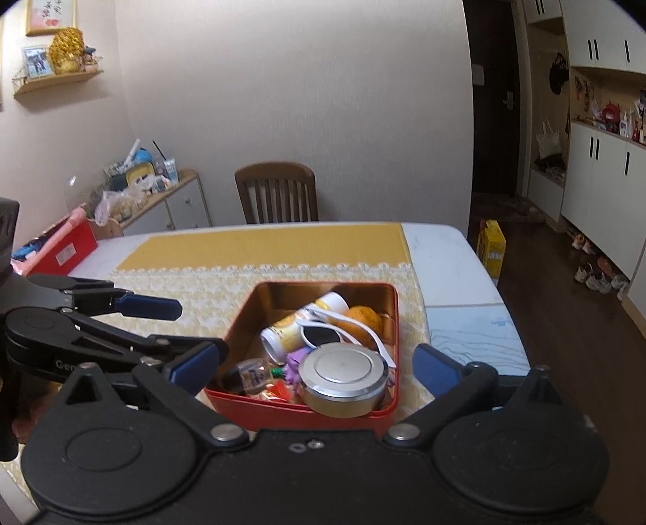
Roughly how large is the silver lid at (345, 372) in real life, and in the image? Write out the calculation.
Physical size ≈ 7.2 cm
Edge pixels: (300, 364), (387, 380)
Size in pixels = √((387 − 300)² + (380 − 364)²) = 88 px
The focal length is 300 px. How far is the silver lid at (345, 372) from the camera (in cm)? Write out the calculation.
Depth = focal length × physical size / size in pixels = 300 × 7.2 / 88 = 24.5 cm
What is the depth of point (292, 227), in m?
0.67
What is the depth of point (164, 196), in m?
1.08
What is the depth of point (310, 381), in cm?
22.5
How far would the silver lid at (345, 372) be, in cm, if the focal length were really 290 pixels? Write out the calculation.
Depth = focal length × physical size / size in pixels = 290 × 7.2 / 88 = 23.7 cm
